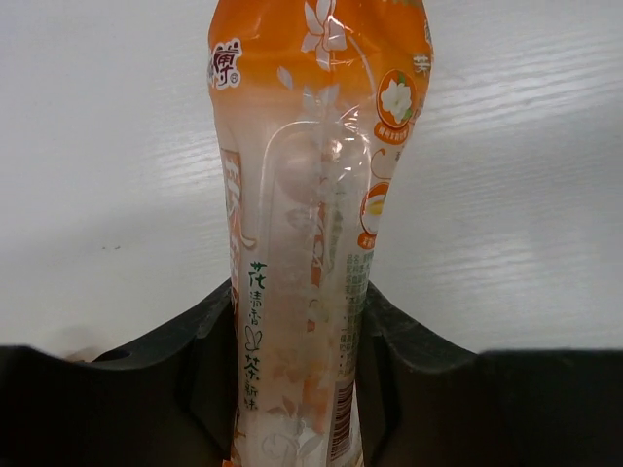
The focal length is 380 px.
> What's the depth of the surface at <372, 271> in this frame?
7.0 inches
> Does the camera see the surface at <40, 304> at a greater distance than the surface at <206, 110>?
Yes
> how far away is the surface at <206, 110> from the surface at <106, 257>
3.5 inches
> When you look at this photo, can you tell me which of the two, the surface at <576, 259> or the surface at <256, 329>, is positioned farther away from the camera that took it?
The surface at <576, 259>
> Estimate the distance between the camera and the surface at <83, 33>.
6.7 inches
> Calculate the distance from the surface at <372, 271> to the surface at <256, 329>.
3.6 inches
